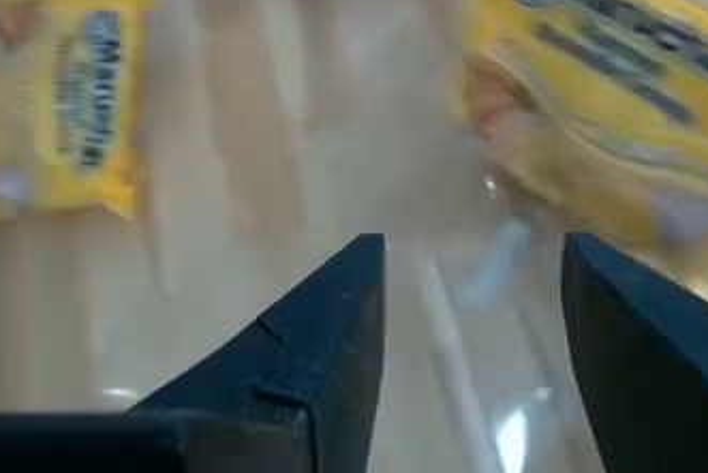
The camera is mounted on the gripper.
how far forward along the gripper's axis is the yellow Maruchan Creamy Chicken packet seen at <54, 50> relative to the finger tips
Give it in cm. 28.2 centimeters
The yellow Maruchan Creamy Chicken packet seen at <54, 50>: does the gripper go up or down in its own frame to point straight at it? Down
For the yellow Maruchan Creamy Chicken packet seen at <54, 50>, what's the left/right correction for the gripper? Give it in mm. Left: 215 millimeters
